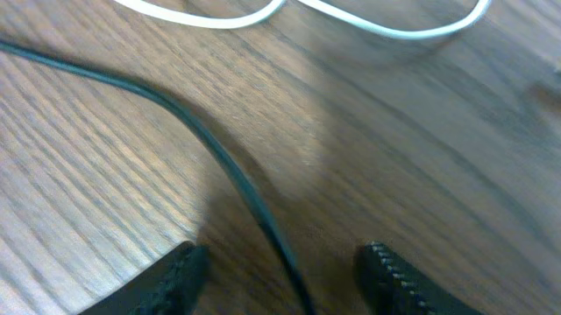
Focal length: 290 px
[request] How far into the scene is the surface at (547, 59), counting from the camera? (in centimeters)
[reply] 12.4
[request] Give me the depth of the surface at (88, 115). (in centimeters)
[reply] 11.0
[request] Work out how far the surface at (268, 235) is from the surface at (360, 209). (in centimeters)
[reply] 3.5
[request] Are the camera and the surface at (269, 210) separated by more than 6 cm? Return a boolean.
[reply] true
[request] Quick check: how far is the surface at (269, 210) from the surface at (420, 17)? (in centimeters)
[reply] 10.8
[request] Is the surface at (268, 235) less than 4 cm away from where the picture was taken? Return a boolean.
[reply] false
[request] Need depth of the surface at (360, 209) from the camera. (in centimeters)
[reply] 10.6
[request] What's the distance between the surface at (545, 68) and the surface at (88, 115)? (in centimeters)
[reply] 19.2
